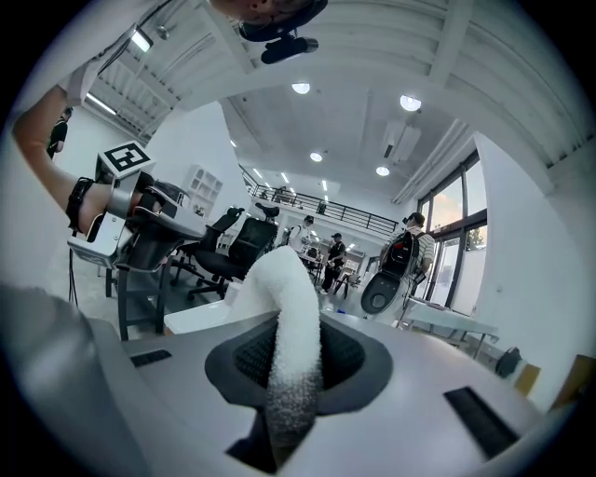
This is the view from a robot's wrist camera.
Q1. I'm wondering how far point (329, 344) is from point (418, 161). I need it in m. Roughly is fine.
A1. 6.2

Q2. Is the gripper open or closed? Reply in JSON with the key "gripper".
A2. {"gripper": "closed"}

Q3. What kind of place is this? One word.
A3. Workshop

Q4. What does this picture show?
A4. A fisheye view from a gripper holding a fuzzy white item, with a bright, white-walled room behind it where several people are standing near desks and black office chairs.

